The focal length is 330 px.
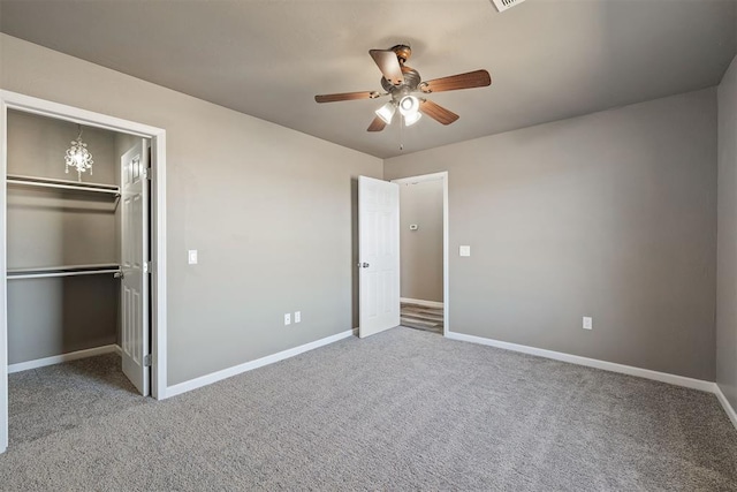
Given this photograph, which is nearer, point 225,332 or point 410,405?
point 410,405

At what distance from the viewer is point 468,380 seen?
9.63 feet

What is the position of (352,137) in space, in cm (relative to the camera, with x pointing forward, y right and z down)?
(387, -18, -128)

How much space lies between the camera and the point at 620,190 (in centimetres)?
307

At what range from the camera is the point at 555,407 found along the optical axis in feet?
8.05

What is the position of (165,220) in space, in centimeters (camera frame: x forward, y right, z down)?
(262, -163, -20)

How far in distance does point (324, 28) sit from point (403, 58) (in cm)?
52

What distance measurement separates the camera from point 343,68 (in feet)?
7.69

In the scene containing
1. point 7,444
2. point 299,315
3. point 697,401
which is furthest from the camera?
point 299,315

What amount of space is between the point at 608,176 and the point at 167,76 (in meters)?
3.91

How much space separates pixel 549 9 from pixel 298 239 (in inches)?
113

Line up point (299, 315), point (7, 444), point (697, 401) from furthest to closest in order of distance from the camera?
point (299, 315) > point (697, 401) > point (7, 444)

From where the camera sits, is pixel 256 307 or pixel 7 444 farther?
pixel 256 307

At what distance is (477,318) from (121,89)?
4.08 m

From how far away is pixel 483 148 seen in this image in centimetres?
394

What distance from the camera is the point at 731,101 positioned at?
2.29 meters

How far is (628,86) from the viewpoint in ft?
8.69

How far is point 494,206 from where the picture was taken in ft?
12.7

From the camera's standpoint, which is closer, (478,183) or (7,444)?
(7,444)

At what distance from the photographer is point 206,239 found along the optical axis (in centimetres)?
290

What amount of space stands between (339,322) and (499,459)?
255cm

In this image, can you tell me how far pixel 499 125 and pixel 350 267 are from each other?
2.44 meters

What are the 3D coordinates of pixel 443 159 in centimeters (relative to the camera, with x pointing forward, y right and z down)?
(428, 99, -113)
